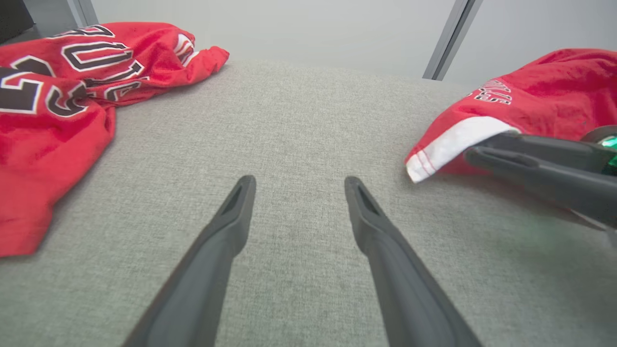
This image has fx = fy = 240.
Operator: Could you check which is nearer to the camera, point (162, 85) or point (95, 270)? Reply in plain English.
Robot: Point (95, 270) is nearer the lens.
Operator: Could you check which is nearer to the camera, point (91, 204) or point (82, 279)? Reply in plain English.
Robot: Point (82, 279) is nearer the lens.
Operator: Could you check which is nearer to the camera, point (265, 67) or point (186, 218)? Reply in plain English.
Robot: Point (186, 218) is nearer the lens.
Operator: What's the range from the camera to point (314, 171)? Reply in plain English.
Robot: Somewhere near 19.6 centimeters.
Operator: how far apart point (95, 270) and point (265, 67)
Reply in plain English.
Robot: 31.1 centimeters or so.
